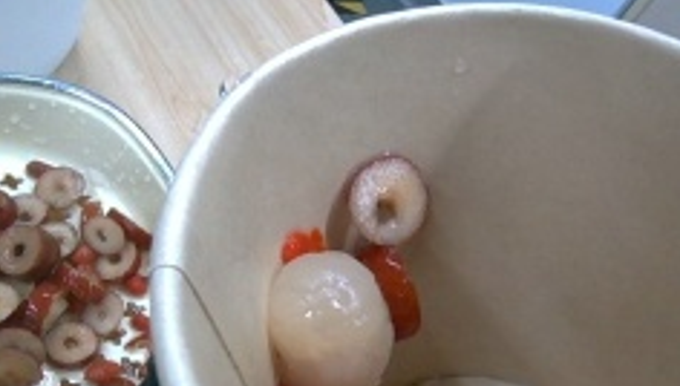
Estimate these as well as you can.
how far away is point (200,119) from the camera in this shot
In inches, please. 17.3 inches
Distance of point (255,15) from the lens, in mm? 536 millimetres
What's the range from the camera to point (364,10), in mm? 1788 millimetres
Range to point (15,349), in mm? 187 millimetres
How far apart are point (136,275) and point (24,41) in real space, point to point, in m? 0.197 metres
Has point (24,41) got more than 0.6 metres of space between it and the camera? no
